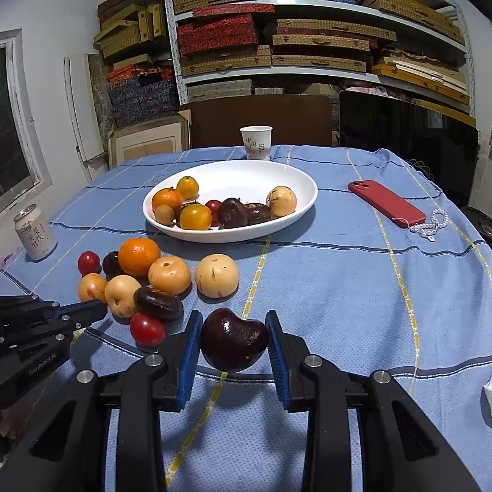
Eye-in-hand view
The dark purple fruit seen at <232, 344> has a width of 3.0 centimeters.
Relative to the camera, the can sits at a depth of 30.2 centimeters.
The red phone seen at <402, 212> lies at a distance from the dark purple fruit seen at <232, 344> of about 34.1 centimeters.
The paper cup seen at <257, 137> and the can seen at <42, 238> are 47.1 centimeters apart.
